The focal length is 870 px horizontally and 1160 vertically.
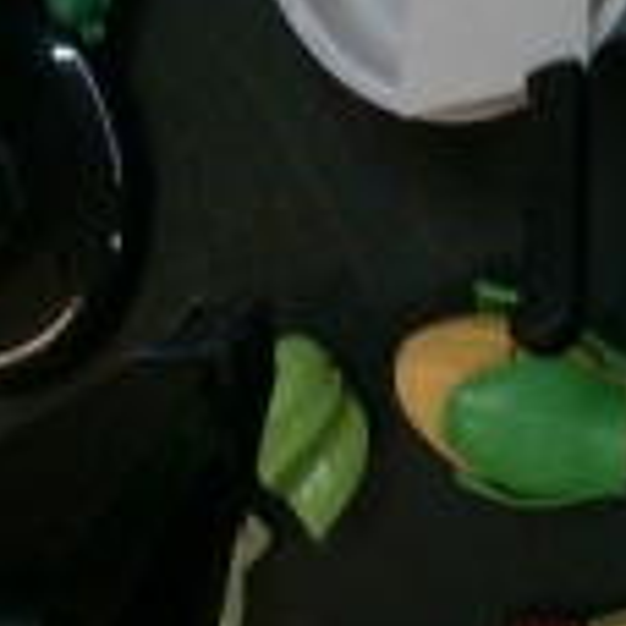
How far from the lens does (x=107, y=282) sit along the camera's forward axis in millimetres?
311

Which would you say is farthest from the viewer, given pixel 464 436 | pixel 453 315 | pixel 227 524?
pixel 453 315

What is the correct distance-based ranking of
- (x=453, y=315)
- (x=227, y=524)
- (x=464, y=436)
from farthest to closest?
(x=453, y=315) > (x=464, y=436) > (x=227, y=524)

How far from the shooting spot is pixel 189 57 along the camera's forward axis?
0.306 m

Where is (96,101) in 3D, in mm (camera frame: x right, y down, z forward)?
(-73, -54, 300)

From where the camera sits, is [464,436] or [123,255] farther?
[123,255]

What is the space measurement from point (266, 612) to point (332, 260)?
0.099 m

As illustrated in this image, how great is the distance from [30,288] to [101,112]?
0.176ft

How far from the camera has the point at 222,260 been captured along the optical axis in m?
0.311

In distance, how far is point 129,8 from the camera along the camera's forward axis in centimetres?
30.9

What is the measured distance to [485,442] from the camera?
25.5 cm

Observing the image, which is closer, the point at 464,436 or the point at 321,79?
the point at 464,436

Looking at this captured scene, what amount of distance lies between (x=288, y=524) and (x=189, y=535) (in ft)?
0.645

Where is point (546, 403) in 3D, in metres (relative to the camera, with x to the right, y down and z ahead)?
(0.069, 0.020, 0.251)

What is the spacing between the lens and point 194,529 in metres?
0.123

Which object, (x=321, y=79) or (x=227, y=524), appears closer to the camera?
(x=227, y=524)

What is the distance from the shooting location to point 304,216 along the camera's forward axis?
30.2 centimetres

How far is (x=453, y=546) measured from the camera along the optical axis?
0.993 feet

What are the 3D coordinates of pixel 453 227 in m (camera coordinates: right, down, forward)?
(0.048, -0.022, 0.290)

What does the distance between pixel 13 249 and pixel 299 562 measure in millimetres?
129

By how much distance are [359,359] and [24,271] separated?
0.119m

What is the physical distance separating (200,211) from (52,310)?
0.057m

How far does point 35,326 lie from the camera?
317 millimetres
